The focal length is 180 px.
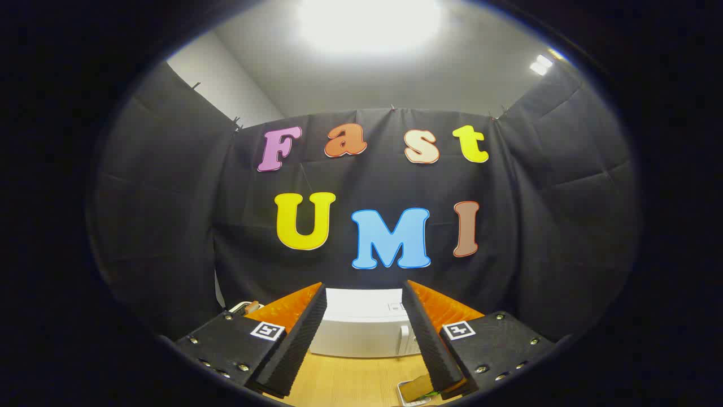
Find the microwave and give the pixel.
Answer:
(361, 330)

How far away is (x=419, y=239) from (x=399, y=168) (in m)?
0.386

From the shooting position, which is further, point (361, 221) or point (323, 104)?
point (323, 104)

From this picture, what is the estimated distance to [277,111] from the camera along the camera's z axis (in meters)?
2.065

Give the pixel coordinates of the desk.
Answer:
[350,384]

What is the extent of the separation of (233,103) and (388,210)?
6.495 feet

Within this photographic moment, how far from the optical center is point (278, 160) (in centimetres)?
91.5

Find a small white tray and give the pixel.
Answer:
(408,398)

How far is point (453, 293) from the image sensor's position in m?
0.734

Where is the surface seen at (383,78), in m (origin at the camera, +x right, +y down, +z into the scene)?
(0.205, -1.802, 1.643)

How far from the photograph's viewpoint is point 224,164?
0.896 metres

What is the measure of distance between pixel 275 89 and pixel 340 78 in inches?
34.72

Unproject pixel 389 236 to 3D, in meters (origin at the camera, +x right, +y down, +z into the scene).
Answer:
(0.098, 0.126, 0.783)

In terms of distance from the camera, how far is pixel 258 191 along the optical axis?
873 mm

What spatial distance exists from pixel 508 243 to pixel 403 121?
3.087 ft

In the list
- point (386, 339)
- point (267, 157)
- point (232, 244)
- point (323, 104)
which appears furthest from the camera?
point (323, 104)

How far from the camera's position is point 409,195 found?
0.813 metres

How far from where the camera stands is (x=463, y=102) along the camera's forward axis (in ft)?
5.993

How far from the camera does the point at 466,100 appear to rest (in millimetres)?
1771

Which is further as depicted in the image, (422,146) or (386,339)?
(422,146)
